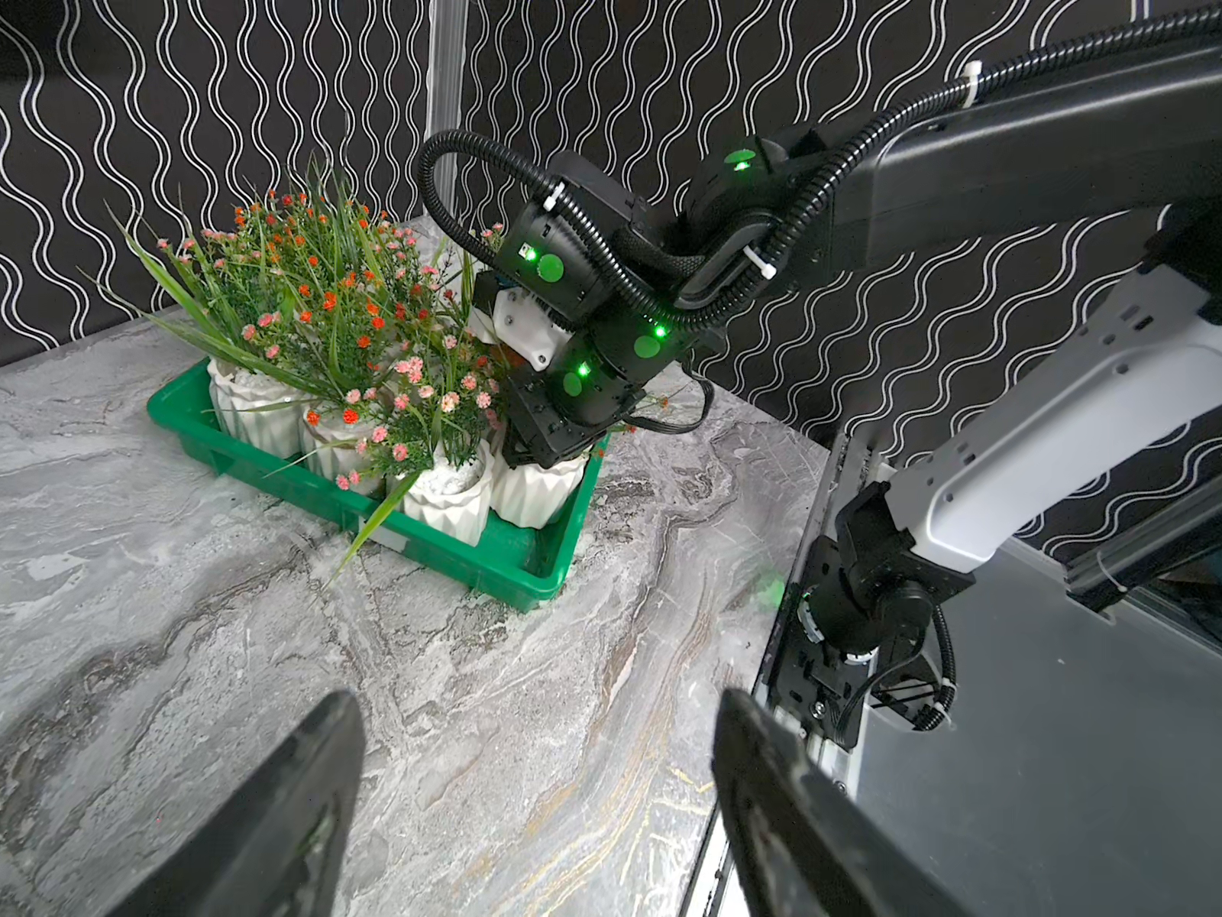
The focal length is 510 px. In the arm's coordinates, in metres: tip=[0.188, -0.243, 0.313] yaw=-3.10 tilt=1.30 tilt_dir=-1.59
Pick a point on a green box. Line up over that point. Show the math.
Green box: pixel (493, 562)
Spot straight below the gripper: below the picture
Offset right in the picture ≈ 0.012 m
Offset up in the picture ≈ 0.192 m
Picture right, in the arm's axes = (cos(yaw), sin(yaw)) = (cos(-3.10), sin(-3.10)) = (-0.999, -0.042)
Picture up, in the arm's axes = (-sin(yaw), cos(yaw)) = (0.042, -0.999)
Move = offset right · picture right + offset up · picture up = 0.012 · (-0.999, -0.042) + 0.192 · (0.042, -0.999) = (-0.004, -0.192) m
Target = tip + move = (0.188, -0.243) + (-0.004, -0.192) = (0.184, -0.435) m
Distance to move = √((-0.004)² + (-0.192)²) = 0.192 m
Lined up before the move (within 0.02 m)? 0.192 ≥ 0.02, so no
